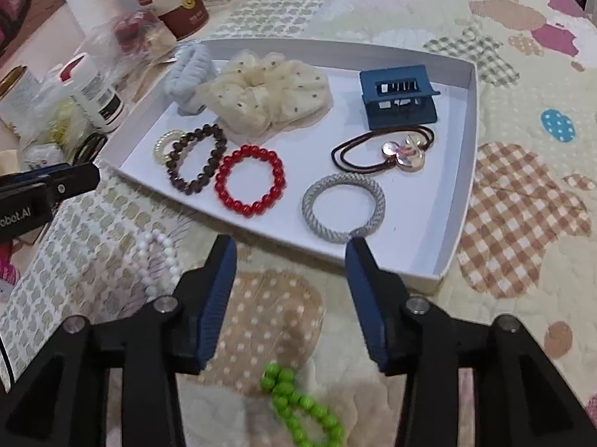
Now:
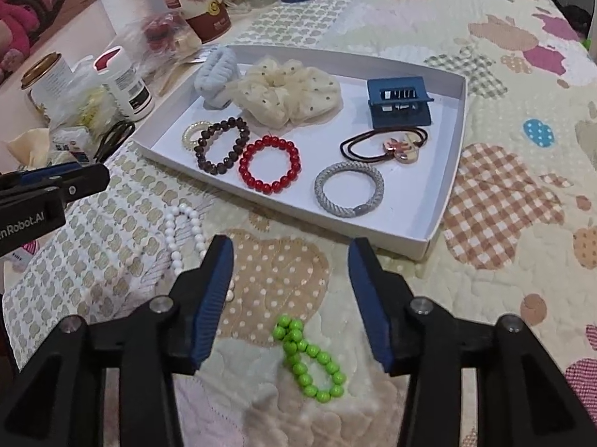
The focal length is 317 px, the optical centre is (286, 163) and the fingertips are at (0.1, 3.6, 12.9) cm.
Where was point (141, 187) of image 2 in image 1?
[114, 210]
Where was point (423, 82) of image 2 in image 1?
[425, 71]
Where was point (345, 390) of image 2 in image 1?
[344, 444]
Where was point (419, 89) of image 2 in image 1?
[420, 80]
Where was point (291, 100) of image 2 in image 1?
[272, 101]
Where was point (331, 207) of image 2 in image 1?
[323, 231]
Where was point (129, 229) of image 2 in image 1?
[103, 258]
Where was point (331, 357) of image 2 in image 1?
[327, 409]
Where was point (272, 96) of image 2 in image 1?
[249, 97]
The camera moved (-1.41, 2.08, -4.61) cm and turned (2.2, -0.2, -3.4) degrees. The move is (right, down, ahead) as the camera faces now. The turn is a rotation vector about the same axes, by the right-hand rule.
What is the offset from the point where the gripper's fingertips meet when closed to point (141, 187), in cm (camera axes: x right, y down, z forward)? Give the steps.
Match in image 1: (114, 210)
Lens distortion: too large to triangulate
Depth ≈ 33.7 cm
Right of the camera ≈ -16.7 cm
Down from the camera ≈ 2.8 cm
From the fingertips = (right, down, depth) - fingertips = (-16.7, 2.8, 33.7) - (0.1, 3.6, 12.9) = (-16.8, -0.8, 20.8) cm
Would the fingertips close on that exact spot? no
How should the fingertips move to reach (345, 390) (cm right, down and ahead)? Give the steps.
Match in image 1: (344, 444)
Lens distortion: too large to triangulate
Depth ≈ 17.0 cm
Right of the camera ≈ 3.9 cm
Down from the camera ≈ 15.2 cm
From the fingertips = (right, down, depth) - fingertips = (3.9, 15.2, 17.0) - (0.1, 3.6, 12.9) = (3.8, 11.6, 4.1) cm
Would the fingertips close on that exact spot? no
